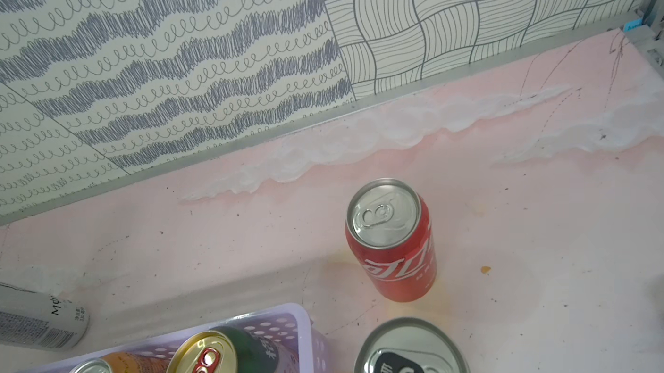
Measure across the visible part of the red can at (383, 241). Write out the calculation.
True size ≈ 5.9 cm
Edge pixels: (348, 245), (431, 236)
Size in the image = √((431 − 348)² + (245 − 236)²) = 83 px
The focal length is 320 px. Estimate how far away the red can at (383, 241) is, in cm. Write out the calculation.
Distance = focal length × true size / size in the image = 320 × 5.9 / 83 = 22.7 cm
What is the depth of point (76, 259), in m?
0.471
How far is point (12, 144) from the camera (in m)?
0.476
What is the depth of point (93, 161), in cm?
52.1
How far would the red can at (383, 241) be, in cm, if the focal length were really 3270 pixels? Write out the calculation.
Distance = focal length × true size / size in the image = 3270 × 5.9 / 83 = 232.4 cm
